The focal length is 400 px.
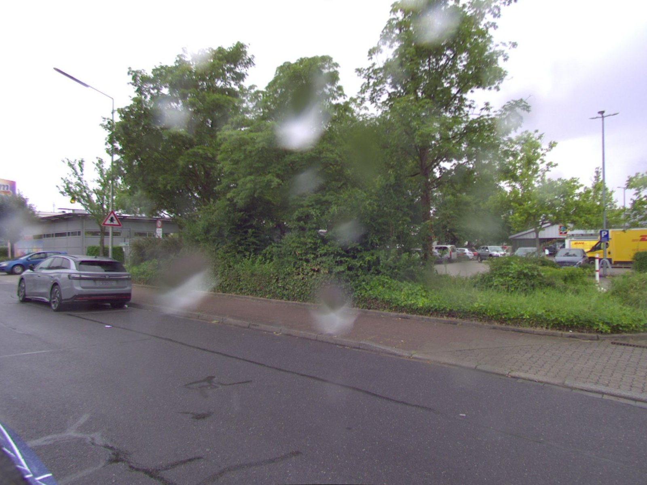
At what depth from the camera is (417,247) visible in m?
12.0

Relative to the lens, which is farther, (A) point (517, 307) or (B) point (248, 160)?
(B) point (248, 160)

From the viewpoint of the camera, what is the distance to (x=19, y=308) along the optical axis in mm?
11479

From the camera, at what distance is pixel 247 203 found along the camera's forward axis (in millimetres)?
13631

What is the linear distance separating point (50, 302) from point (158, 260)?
8.11 metres

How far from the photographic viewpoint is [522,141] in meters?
9.73

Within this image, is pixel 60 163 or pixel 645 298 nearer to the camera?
pixel 645 298

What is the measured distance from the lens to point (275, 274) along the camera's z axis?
11.8 m

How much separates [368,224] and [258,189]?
3539 mm

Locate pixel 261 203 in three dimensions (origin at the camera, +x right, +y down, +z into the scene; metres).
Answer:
(-2.27, -1.40, 14.88)

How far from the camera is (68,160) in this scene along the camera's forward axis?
115ft

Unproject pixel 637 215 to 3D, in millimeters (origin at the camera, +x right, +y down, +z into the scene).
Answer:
(18517, -1561, 23470)

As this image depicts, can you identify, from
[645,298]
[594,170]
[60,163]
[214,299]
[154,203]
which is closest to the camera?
[645,298]

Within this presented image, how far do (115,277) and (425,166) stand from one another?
9.27 m

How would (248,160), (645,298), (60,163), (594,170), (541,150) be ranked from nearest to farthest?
1. (645,298)
2. (248,160)
3. (541,150)
4. (60,163)
5. (594,170)

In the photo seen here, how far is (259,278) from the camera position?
1221cm

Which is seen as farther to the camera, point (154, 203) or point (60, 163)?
point (60, 163)

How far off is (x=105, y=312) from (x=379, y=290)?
7.50m

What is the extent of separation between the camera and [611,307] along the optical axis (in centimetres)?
722

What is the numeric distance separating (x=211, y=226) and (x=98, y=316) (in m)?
5.00

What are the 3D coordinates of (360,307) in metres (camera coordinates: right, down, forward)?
(0.91, 1.54, 9.79)

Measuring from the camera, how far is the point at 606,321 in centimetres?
663

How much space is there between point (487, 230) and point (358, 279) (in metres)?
55.1
